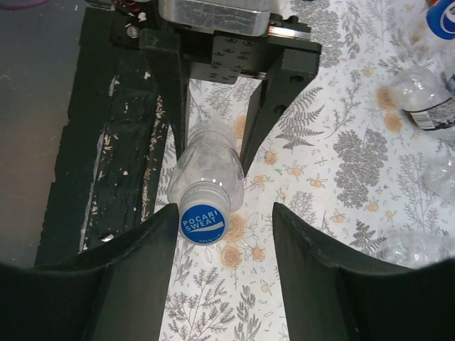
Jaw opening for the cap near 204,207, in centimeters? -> 2.5 centimeters
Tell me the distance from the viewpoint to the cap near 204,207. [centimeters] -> 14.2 centimeters
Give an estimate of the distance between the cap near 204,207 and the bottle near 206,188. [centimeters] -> 1.5 centimeters
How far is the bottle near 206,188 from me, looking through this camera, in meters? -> 0.154 meters
